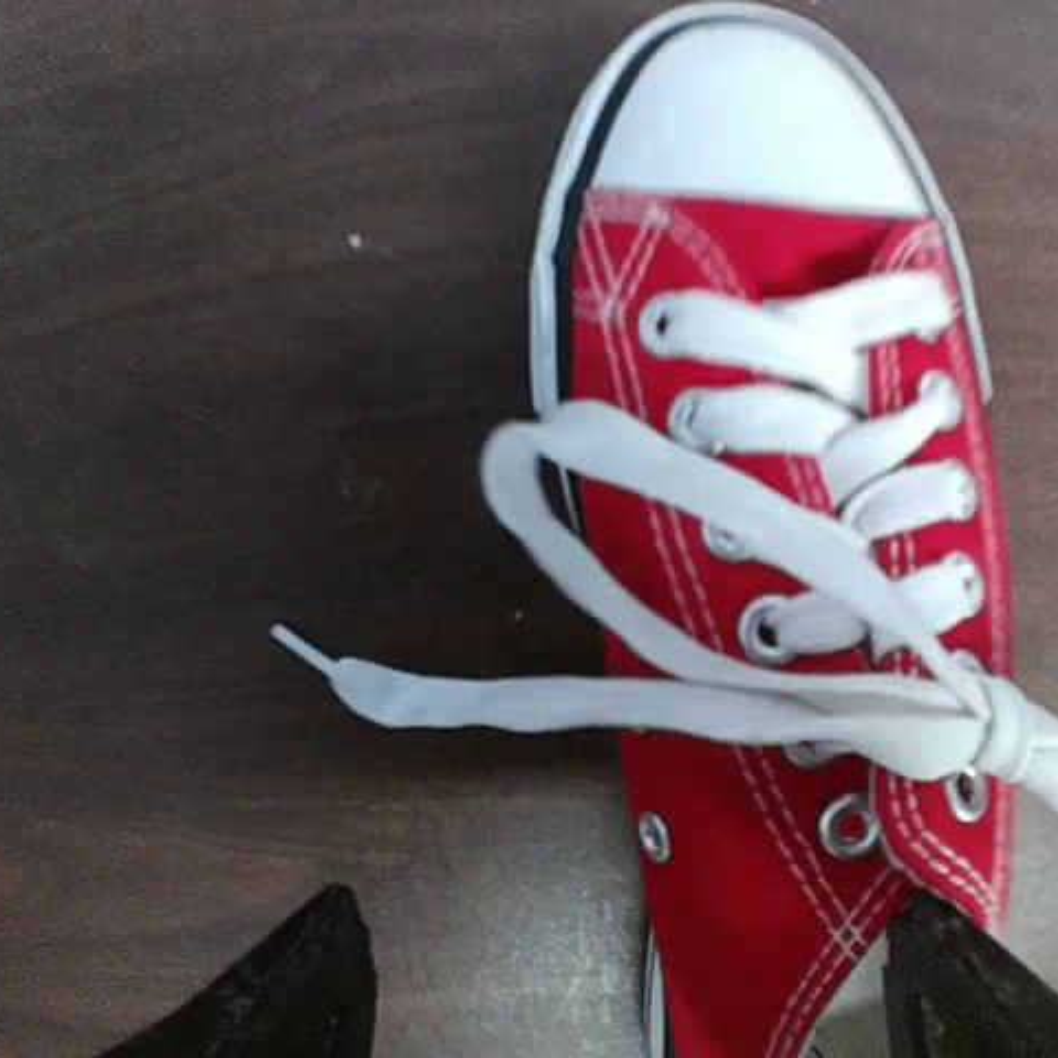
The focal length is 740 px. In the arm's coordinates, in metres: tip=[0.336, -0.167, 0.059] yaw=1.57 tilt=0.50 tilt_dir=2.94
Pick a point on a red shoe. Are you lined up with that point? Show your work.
Red shoe: pixel (759, 353)
Going straight down, the gripper lands at: (601, 822)
Offset right in the picture ≈ 0.019 m
Offset up in the picture ≈ 0.083 m
Picture right, in the arm's axes = (cos(yaw), sin(yaw)) = (cos(1.57), sin(1.57)) = (0.001, 1.000)
Picture up, in the arm's axes = (-sin(yaw), cos(yaw)) = (-1.000, 0.001)
Move = offset right × picture right + offset up × picture up = 0.019 × (0.001, 1.000) + 0.083 × (-1.000, 0.001) = (-0.083, 0.019) m
New position = tip + move = (0.336, -0.167) + (-0.083, 0.019) = (0.253, -0.148) m
Distance to move = √((-0.083)² + 0.019²) = 0.085 m
Lined up (within 0.02 m)? 0.085 ≥ 0.02, so no
